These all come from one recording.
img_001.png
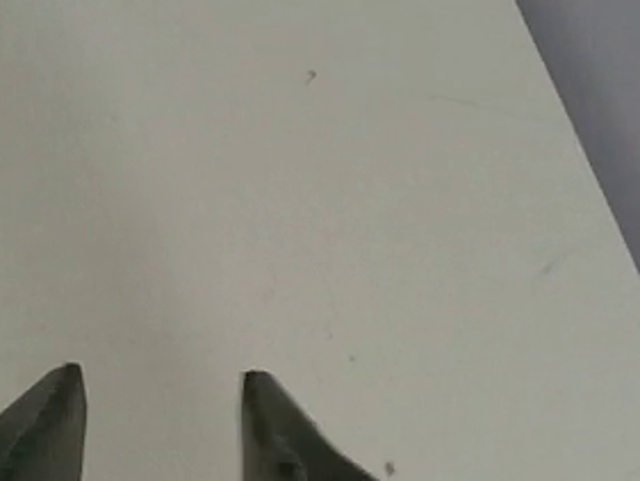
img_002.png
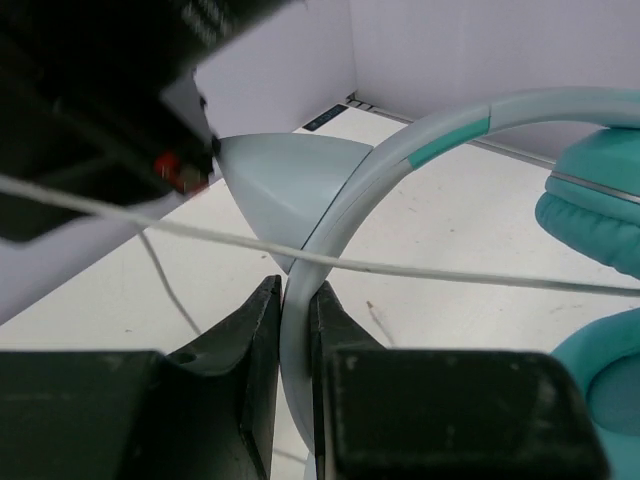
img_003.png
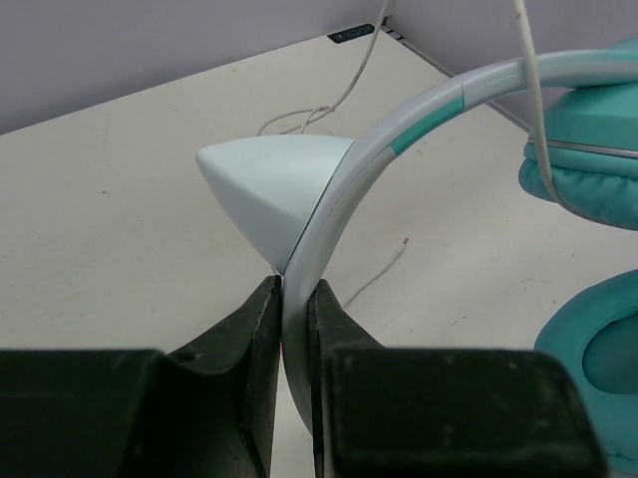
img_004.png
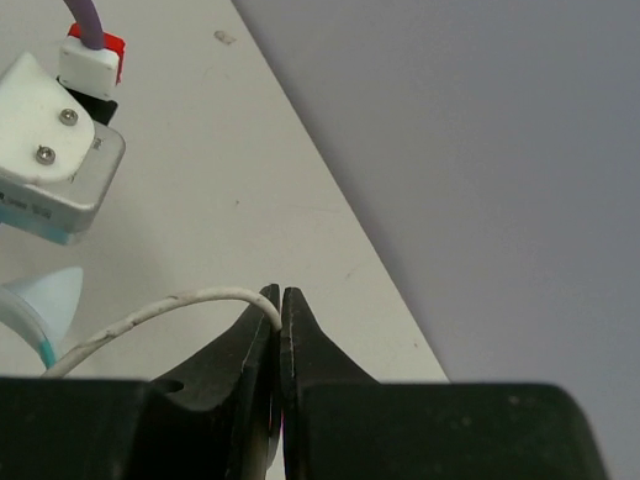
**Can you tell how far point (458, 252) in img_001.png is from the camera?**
The camera is 20 in from point (458, 252) in img_001.png.

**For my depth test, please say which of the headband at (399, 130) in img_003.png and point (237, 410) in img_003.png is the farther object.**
That would be the headband at (399, 130) in img_003.png.

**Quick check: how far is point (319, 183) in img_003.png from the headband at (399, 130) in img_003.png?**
Best guess: 1 in.

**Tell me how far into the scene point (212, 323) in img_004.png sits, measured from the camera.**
20 in, roughly.

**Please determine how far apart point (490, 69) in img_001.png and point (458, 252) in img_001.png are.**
Somewhere around 5 in.

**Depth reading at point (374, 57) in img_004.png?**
Estimated at 24 in.

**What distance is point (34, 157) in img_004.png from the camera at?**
About 6 in from the camera.

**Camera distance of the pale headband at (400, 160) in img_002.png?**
The pale headband at (400, 160) in img_002.png sits about 5 in away.

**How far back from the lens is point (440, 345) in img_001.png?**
Depth: 19 in.

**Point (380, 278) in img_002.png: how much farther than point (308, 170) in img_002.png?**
by 15 in

